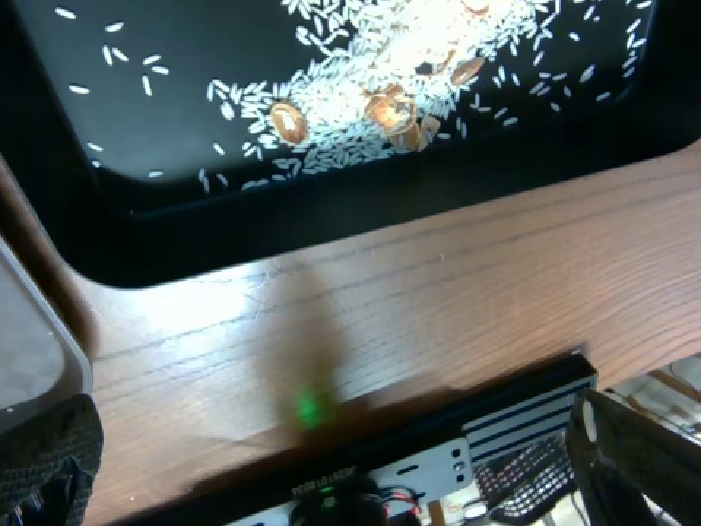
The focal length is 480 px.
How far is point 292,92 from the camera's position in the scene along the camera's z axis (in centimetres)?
18.8

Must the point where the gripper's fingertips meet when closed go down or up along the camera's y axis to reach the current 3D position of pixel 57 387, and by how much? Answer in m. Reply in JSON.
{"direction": "down", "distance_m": 0.030}

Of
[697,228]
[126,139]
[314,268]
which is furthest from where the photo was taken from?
[697,228]

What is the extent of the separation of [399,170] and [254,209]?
0.220 feet

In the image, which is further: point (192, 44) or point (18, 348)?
point (18, 348)

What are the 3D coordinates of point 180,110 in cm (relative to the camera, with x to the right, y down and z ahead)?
(-6.6, -5.9, 18.0)

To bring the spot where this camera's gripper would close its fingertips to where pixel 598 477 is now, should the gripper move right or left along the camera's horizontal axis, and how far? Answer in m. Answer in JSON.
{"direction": "right", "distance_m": 0.050}

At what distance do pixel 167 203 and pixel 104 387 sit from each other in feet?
0.392

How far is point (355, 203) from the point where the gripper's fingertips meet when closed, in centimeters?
12.1

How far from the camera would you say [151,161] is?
0.617 feet

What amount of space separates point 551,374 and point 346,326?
0.170 metres

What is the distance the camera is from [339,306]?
26.4 cm

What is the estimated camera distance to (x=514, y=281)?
292 mm

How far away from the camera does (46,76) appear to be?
16.0 centimetres

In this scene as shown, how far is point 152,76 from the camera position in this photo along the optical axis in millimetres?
170

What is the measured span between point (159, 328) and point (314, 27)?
161 mm

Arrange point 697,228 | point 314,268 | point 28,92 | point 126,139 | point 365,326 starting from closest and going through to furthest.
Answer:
point 28,92 → point 126,139 → point 314,268 → point 365,326 → point 697,228

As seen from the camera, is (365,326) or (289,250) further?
(365,326)

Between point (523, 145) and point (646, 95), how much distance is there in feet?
0.211

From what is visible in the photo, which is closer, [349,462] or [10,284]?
[10,284]

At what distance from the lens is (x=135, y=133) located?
0.591ft

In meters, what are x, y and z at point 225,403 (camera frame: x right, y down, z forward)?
(-0.076, 0.085, 0.283)

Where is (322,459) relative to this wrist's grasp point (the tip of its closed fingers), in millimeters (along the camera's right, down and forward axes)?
(-15, 104, 238)

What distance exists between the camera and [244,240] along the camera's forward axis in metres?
0.187

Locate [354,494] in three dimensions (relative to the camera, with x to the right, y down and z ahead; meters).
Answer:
(0.002, 0.150, 0.308)

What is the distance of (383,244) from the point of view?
0.248 meters

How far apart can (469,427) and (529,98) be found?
21.4 centimetres
